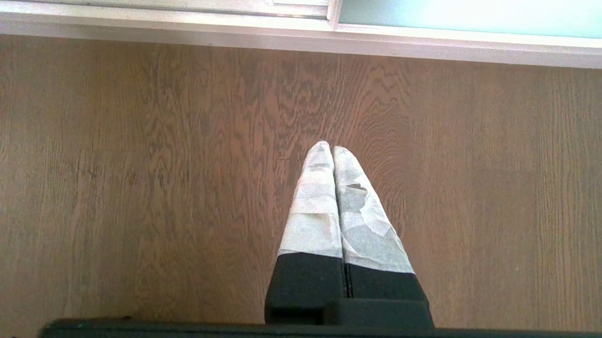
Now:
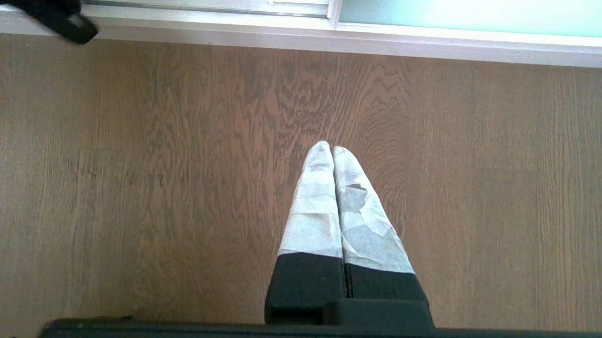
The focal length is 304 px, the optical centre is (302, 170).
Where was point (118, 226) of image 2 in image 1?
[118, 227]
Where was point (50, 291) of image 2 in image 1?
[50, 292]
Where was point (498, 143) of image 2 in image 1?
[497, 143]
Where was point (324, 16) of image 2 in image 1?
[324, 17]
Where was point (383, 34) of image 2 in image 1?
[383, 35]
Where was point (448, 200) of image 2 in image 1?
[448, 201]
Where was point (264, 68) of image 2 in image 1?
[264, 69]
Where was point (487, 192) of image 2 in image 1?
[486, 193]
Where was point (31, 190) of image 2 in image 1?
[31, 190]
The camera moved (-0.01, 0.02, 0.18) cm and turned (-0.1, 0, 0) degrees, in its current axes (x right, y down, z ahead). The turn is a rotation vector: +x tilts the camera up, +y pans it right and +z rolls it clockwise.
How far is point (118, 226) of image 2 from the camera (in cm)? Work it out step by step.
In image 1: (118, 227)
Lens distortion: small
With the camera's turn undone = (118, 227) rotated by (0.1, 0, 0) degrees = (118, 226)
Parallax in x = 118 − 118 = 0 px, too small to triangulate
Depth ≈ 57.2 cm
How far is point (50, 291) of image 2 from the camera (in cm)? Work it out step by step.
In image 1: (50, 292)
Lens distortion: small
With the camera's turn undone = (50, 292) rotated by (0.1, 0, 0) degrees = (50, 291)
Parallax in x = 50 − 50 = 0 px, too small to triangulate
Depth ≈ 56.7 cm
